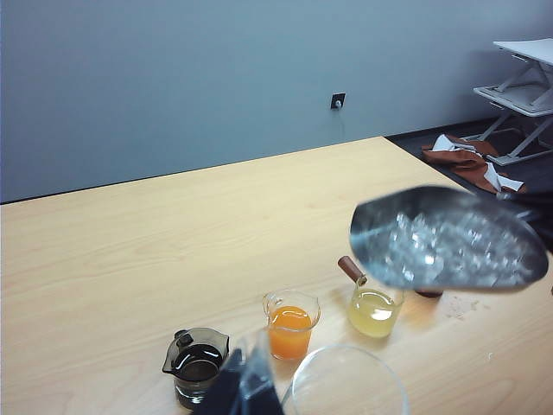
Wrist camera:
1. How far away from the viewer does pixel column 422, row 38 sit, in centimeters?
approx. 243.8 cm
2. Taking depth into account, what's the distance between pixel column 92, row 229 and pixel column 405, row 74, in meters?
approx. 2.391 m
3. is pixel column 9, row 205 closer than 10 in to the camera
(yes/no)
no
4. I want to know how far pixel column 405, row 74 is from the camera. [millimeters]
approx. 2542 mm
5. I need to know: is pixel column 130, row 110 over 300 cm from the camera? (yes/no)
no
